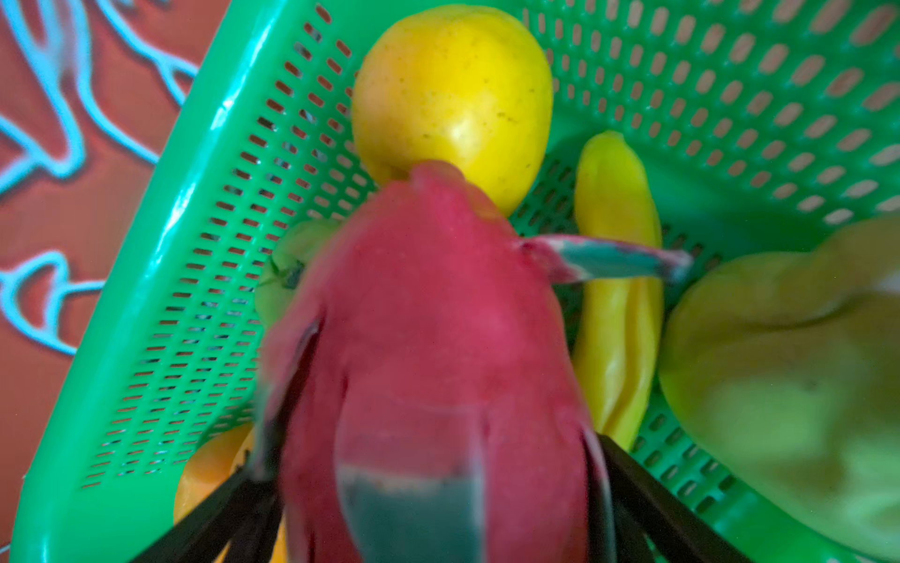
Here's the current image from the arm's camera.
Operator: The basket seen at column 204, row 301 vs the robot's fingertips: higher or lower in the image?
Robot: Higher.
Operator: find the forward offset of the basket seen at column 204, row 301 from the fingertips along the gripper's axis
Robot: 68mm.
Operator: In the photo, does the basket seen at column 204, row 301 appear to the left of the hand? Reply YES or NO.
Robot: YES.
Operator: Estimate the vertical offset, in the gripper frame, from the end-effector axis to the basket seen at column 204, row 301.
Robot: 8mm up.
